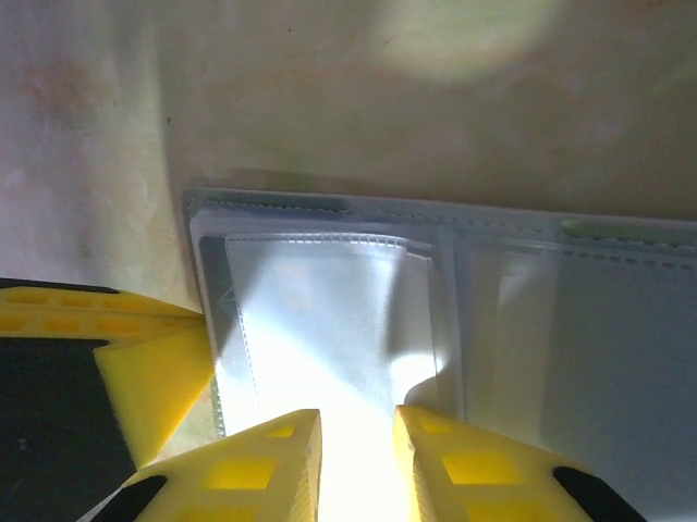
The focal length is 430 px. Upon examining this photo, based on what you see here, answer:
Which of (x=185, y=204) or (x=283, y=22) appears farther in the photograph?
(x=185, y=204)

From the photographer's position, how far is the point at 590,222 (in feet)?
0.222

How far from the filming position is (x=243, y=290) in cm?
10.7

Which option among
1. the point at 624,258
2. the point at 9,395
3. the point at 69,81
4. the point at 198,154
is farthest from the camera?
the point at 69,81

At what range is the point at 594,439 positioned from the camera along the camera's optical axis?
7.7 cm

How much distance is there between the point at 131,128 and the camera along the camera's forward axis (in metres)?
0.134

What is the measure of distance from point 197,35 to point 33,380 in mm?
89

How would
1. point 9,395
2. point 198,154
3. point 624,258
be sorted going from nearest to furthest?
point 624,258
point 9,395
point 198,154

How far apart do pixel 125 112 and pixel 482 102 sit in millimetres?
114

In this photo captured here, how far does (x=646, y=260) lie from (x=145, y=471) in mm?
84

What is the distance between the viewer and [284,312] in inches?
4.00

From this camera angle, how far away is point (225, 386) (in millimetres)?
123

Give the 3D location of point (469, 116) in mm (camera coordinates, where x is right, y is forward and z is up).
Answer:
(21, 75, 26)

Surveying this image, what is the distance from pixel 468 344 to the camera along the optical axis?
0.272 feet

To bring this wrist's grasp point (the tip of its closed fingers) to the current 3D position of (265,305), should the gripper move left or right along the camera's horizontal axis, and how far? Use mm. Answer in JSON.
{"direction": "left", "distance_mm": 23}

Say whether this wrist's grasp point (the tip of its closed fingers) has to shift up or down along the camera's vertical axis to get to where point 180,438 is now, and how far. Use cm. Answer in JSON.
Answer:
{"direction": "down", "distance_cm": 3.9}

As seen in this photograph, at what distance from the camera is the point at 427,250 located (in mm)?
80

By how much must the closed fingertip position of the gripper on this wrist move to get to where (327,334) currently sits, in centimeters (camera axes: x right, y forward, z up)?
(-0.7, 0.4, 2.0)

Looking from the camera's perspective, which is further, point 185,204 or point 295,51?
point 185,204

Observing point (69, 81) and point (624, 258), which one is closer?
point (624, 258)

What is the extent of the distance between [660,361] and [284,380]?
8.0 centimetres

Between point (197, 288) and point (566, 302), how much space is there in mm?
110

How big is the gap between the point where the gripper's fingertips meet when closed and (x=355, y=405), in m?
0.008

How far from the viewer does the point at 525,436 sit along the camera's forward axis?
8.3 cm

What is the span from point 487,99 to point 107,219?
0.479 feet

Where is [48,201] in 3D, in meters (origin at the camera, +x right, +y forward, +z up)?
(-0.134, 0.185, 0.027)

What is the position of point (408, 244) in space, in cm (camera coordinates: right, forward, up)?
(1.1, 8.1, 0.3)
